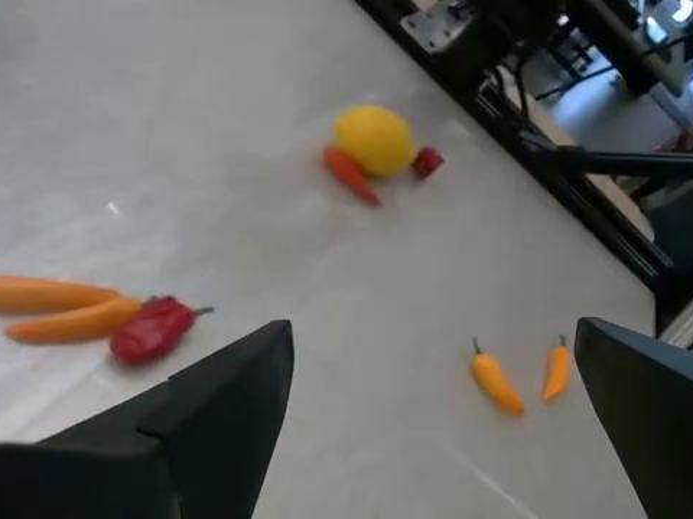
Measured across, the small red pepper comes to 22mm.
